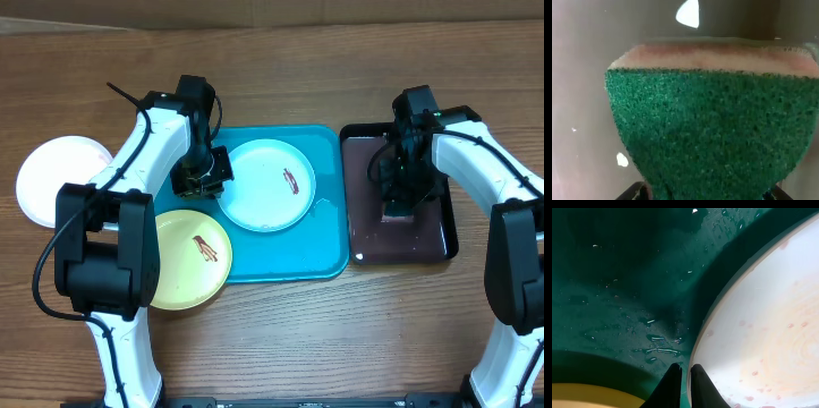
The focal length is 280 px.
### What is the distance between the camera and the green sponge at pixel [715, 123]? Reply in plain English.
Measured from the camera, the green sponge at pixel [715, 123] is 73 mm away.

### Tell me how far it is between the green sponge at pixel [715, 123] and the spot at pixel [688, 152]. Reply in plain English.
Measured in 3D, the distance from the green sponge at pixel [715, 123] to the spot at pixel [688, 152] is 11 mm.

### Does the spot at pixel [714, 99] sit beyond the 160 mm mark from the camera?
no

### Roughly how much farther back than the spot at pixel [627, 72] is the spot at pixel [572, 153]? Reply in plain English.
The spot at pixel [572, 153] is farther from the camera than the spot at pixel [627, 72] by 39 mm.

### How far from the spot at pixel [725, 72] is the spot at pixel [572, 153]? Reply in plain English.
As the crow flies, the spot at pixel [572, 153] to the spot at pixel [725, 72] is 75 mm.

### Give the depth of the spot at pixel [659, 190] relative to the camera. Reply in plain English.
Relative to the camera, the spot at pixel [659, 190] sits at a depth of 86 mm.

